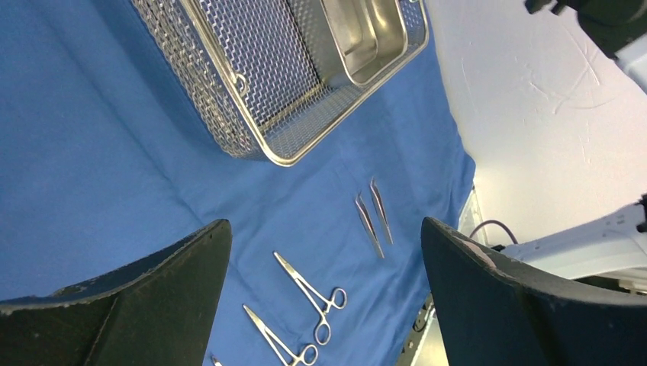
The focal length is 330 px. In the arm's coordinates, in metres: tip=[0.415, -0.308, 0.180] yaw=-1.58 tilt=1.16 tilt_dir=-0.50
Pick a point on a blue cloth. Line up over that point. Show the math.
Blue cloth: at (120, 177)
Spot straight below the gripper: (174, 216)
Error right in the image ≈ -0.039 m
Error up in the image ≈ 0.029 m
Image right, in the arm's axes = (cos(yaw), sin(yaw)) = (cos(-1.58), sin(-1.58)) = (-0.009, -1.000)
Image up, in the arm's axes = (-sin(yaw), cos(yaw)) = (1.000, -0.009)
Move = error right · image right + error up · image up = -0.039 · (-0.009, -1.000) + 0.029 · (1.000, -0.009) = (0.029, 0.039) m
New position = tip + move = (0.415, -0.308) + (0.029, 0.039) = (0.444, -0.269) m
Length of the move = √(0.029² + 0.039²) = 0.049 m
Lined up before moving (within 0.02 m)? 0.049 ≥ 0.02, so no
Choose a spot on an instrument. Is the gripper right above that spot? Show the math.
Instrument: at (322, 339)
Spot straight below the gripper: (174, 216)
Error right in the image ≈ 0.178 m
Error up in the image ≈ -0.150 m
Image right, in the arm's axes = (cos(yaw), sin(yaw)) = (cos(-1.58), sin(-1.58)) = (-0.009, -1.000)
Image up, in the arm's axes = (-sin(yaw), cos(yaw)) = (1.000, -0.009)
Move = error right · image right + error up · image up = 0.178 · (-0.009, -1.000) + (-0.150) · (1.000, -0.009) = (-0.152, -0.177) m
New position = tip + move = (0.415, -0.308) + (-0.152, -0.177) = (0.263, -0.485) m
Length of the move = √((-0.152)² + (-0.177)²) = 0.233 m
Lined up (within 0.02 m)? 0.233 ≥ 0.02, so no
